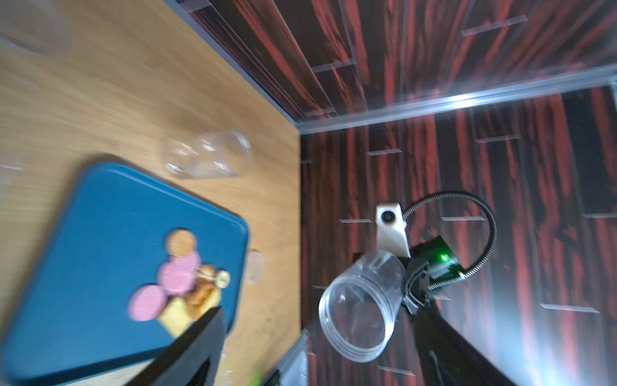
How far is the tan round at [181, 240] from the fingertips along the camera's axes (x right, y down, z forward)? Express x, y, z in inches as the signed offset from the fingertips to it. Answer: -8.5, 0.7, 9.9
